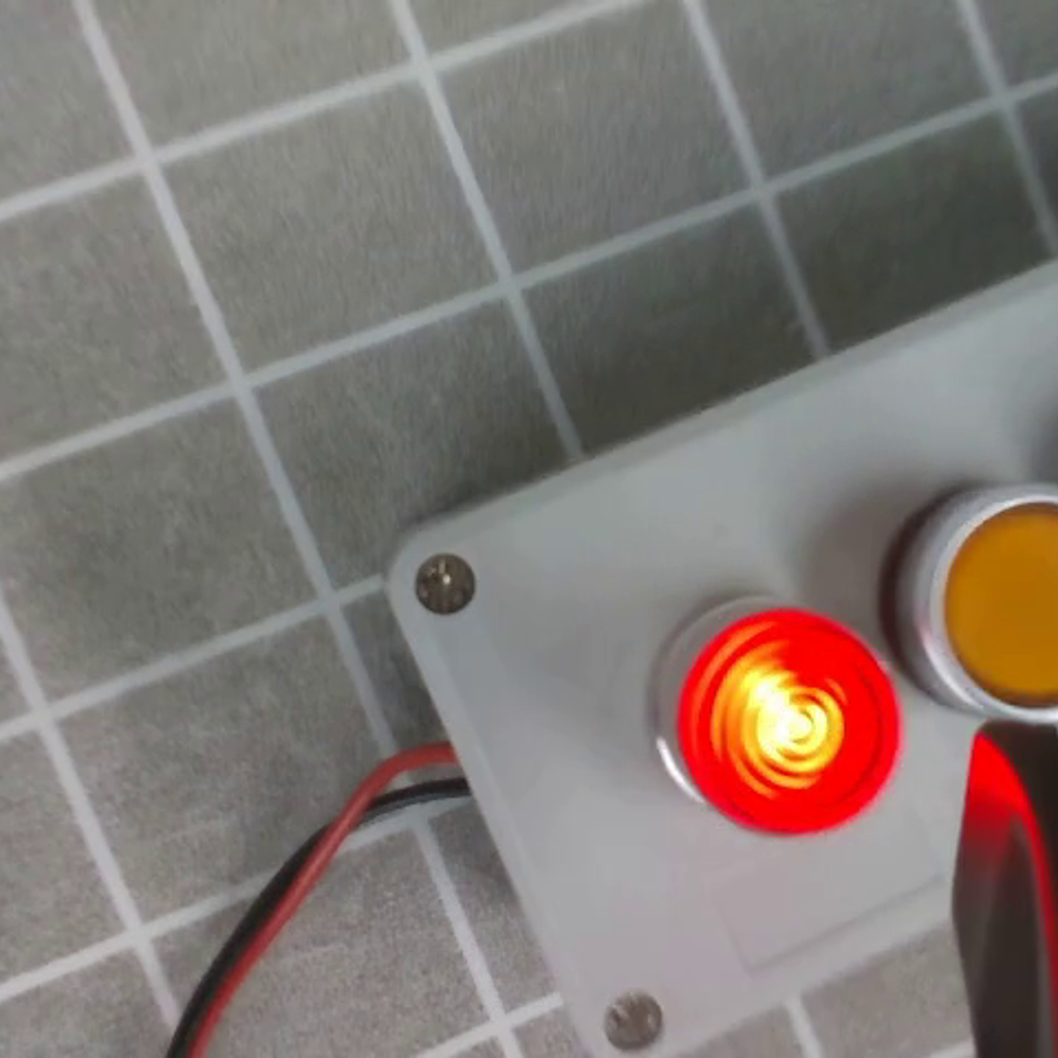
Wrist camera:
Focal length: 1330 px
If I'm looking through this camera, how far away is the button switch at x=787, y=715 in m? Just the number.
Answer: 0.146
For a two-finger grasp, how wide is the button switch at x=787, y=715 in m? Just the number.
Answer: 0.026
